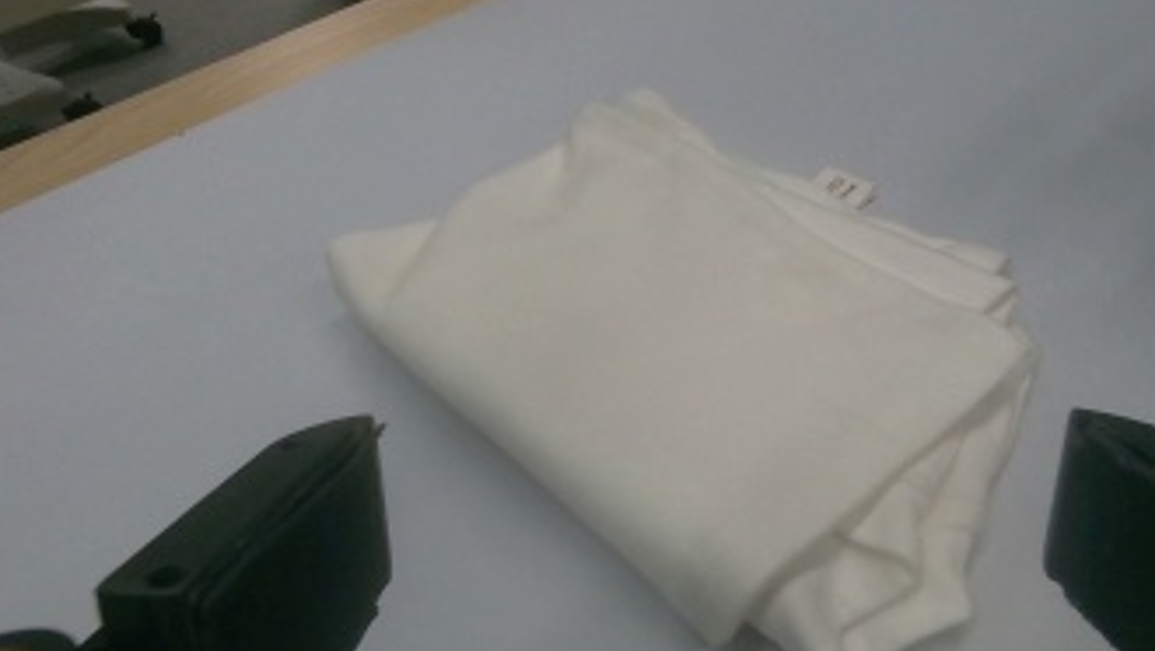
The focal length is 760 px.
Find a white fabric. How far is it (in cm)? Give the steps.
Location: (740, 358)
Edges: (382, 231), (983, 507)
Size in pixels = √((983 - 382)² + (507 - 231)²) = 661 px
Actual size ≈ 19.1 cm
Distance = focal length × actual size / size in pixels = 760 × 19.1 / 661 = 22.0 cm
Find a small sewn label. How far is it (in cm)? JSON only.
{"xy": [852, 190], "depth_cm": 28.0}
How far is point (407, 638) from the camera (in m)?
0.181
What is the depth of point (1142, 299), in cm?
23.9
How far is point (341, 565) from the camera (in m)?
0.080
